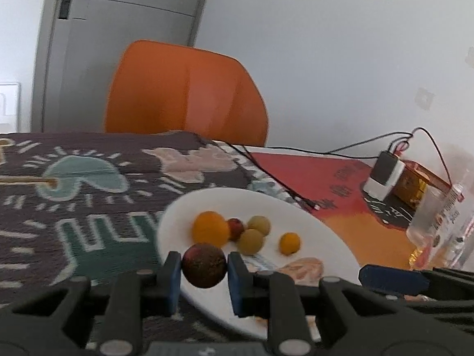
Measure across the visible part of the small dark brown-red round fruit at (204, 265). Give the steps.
Real size ≈ 2.2 cm
Edge pixels: (204, 243), (204, 288)
Size in the image = 288 − 243 = 45 px
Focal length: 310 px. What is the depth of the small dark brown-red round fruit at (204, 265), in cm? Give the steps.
Depth = focal length × real size ÷ size in the image = 310 × 2.2 ÷ 45 = 15.2 cm
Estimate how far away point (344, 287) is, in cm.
8.9
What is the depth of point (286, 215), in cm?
34.6
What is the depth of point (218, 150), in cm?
52.8
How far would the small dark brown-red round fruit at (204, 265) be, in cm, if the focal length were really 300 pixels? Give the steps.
Depth = focal length × real size ÷ size in the image = 300 × 2.2 ÷ 45 = 14.7 cm
